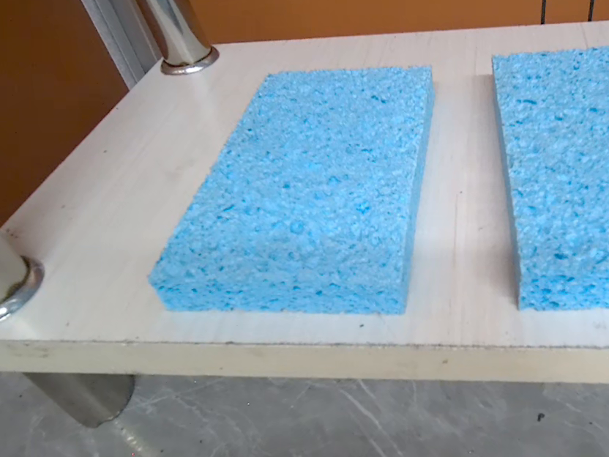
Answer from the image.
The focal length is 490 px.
| the surface at (x=30, y=21) depth | 42.1 centimeters. |
| the surface at (x=423, y=287) → the surface at (x=293, y=93) length | 11.1 centimeters. |
| front-most of the surface at (x=158, y=220), the surface at (x=423, y=287) | The surface at (x=423, y=287). |
| the surface at (x=469, y=414) depth estimate | 17.6 centimeters. |
| depth reading for the surface at (x=293, y=93) | 22.1 centimeters. |
| the surface at (x=193, y=40) depth | 29.7 centimeters. |
